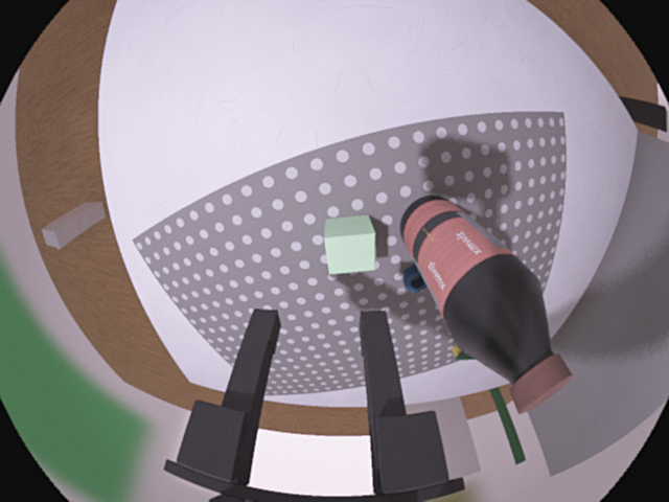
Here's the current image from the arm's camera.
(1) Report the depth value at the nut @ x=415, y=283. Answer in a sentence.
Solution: The distance from the camera to the nut @ x=415, y=283 is 23.3 cm.
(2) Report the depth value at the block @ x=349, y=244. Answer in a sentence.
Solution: The distance from the camera to the block @ x=349, y=244 is 17.0 cm.
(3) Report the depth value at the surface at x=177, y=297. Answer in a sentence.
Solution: The distance from the camera to the surface at x=177, y=297 is 25.5 cm.
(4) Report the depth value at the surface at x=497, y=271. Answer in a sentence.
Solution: The distance from the camera to the surface at x=497, y=271 is 9.0 cm.
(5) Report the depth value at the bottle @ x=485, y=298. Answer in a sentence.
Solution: The distance from the camera to the bottle @ x=485, y=298 is 8.7 cm.
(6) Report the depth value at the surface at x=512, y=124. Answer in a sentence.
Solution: The distance from the camera to the surface at x=512, y=124 is 14.9 cm.
